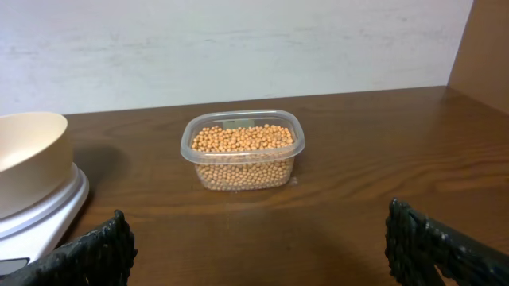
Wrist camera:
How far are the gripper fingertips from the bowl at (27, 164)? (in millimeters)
277 mm.

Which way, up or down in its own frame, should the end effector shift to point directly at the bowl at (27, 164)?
Down.

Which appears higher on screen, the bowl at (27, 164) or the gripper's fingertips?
The bowl at (27, 164).

